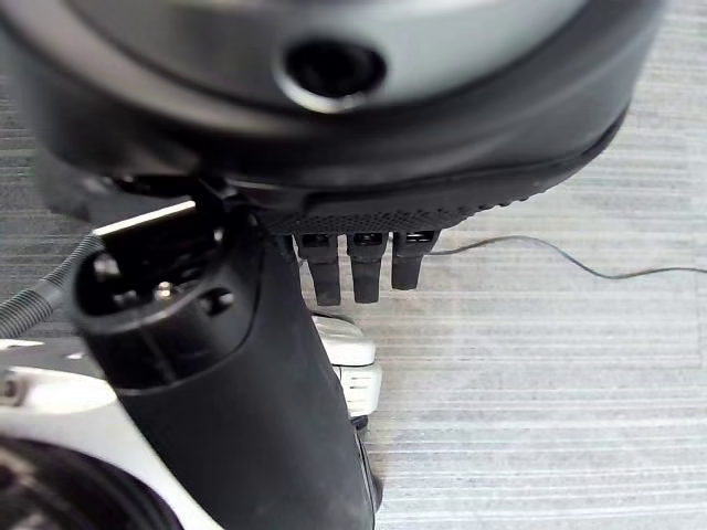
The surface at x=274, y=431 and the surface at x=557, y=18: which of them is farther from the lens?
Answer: surface at x=274, y=431
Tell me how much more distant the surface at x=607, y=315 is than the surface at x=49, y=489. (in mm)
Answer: 482
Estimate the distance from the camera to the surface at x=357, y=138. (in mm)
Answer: 54
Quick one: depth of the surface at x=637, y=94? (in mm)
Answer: 603
